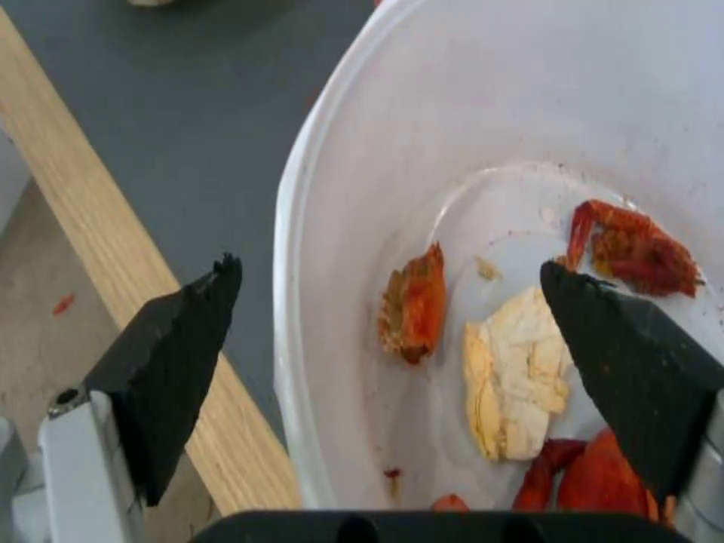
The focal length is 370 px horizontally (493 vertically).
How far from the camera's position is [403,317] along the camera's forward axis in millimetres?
176

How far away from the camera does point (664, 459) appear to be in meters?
0.079

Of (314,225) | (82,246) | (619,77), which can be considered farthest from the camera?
(82,246)

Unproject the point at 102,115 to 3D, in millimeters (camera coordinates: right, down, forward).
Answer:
(-183, -82, 256)

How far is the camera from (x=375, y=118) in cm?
15.9

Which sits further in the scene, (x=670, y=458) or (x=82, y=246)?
(x=82, y=246)

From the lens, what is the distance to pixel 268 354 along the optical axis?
0.197m

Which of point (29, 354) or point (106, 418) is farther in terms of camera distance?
point (29, 354)

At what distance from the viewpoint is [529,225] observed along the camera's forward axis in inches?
8.51

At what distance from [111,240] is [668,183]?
31.6 centimetres

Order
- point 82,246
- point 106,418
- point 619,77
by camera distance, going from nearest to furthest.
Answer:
point 106,418
point 619,77
point 82,246

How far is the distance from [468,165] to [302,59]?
0.446 feet

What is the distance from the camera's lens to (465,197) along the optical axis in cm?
22.3

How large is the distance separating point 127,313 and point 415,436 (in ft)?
0.553

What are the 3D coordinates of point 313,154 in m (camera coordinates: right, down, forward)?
(-0.017, -0.031, 0.129)

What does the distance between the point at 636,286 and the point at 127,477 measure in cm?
22.8

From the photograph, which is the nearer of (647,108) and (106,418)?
(106,418)

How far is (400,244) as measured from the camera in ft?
0.665

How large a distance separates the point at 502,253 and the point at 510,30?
0.088 m

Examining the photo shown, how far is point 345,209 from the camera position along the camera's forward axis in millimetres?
153

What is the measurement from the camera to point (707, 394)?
0.071 meters

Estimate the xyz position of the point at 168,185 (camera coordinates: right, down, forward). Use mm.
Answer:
(-124, -41, 235)

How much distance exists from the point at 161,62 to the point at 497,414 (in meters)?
0.287
